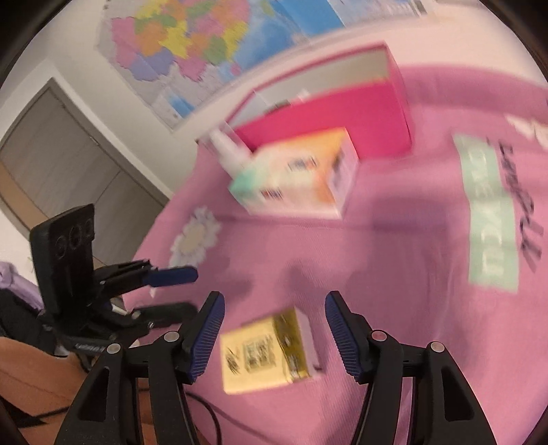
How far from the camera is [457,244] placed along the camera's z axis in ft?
0.38

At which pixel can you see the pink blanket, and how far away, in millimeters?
(394, 256), 147 millimeters

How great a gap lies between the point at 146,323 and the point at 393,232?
8.36 inches

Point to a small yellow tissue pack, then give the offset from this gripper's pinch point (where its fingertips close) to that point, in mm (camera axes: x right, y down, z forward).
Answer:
(266, 352), offset (-7, 42, 4)

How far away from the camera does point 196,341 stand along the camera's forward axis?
2.91 inches

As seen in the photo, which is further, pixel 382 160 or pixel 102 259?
pixel 102 259

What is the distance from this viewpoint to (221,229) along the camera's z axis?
0.31m

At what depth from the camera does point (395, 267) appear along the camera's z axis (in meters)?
0.14

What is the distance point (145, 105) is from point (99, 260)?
1.09m

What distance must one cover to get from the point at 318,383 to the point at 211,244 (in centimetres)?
23.7

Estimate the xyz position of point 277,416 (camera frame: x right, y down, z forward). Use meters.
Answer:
(0.001, 0.134, 0.120)

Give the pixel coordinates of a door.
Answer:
(61,164)

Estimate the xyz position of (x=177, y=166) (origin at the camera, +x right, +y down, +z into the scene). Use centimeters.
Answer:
(-53.3, -40.9, 100.7)

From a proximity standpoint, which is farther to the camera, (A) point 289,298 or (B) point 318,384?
(A) point 289,298

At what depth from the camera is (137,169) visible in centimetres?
120.3

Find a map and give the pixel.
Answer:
[205, 41]

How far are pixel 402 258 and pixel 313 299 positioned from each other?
7.9cm

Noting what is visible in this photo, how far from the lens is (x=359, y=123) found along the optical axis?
0.18 m

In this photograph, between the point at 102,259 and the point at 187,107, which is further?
the point at 102,259

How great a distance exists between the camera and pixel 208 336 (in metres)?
0.09

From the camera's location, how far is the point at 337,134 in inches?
7.61
